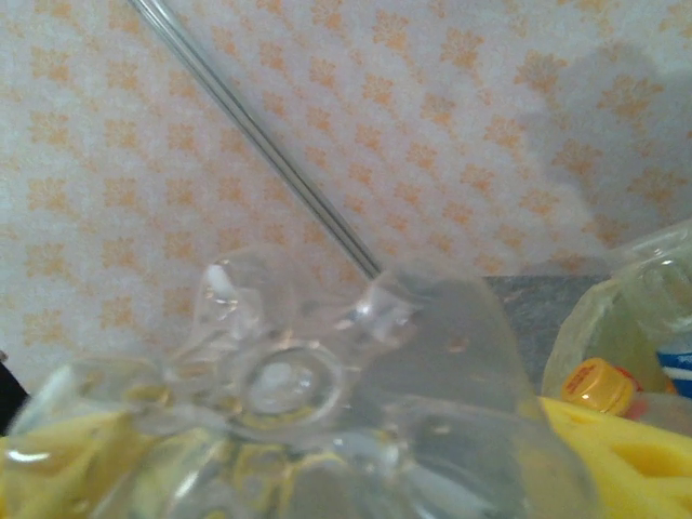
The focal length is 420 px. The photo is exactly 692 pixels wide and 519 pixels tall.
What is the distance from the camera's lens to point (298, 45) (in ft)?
2.033

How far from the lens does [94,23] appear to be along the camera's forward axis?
642 millimetres

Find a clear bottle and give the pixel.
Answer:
[285, 384]

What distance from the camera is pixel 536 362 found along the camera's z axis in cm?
61.6

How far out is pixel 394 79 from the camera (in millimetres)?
581

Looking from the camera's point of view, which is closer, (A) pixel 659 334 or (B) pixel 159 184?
(A) pixel 659 334

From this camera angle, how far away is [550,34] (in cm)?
43.8

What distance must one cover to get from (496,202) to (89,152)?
2.052 ft

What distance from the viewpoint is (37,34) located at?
59.6 centimetres

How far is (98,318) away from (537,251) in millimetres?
695

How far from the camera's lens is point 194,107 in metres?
0.738

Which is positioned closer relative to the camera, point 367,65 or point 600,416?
point 600,416

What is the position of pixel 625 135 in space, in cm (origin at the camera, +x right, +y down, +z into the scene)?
(31.3, -13.7, 47.7)

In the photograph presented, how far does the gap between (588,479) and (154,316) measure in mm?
715

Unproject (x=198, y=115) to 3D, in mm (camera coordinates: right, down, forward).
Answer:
(-268, -248, 742)

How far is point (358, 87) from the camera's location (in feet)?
2.041

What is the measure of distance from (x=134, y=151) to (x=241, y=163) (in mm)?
186

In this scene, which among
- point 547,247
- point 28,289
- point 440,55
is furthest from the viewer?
point 547,247
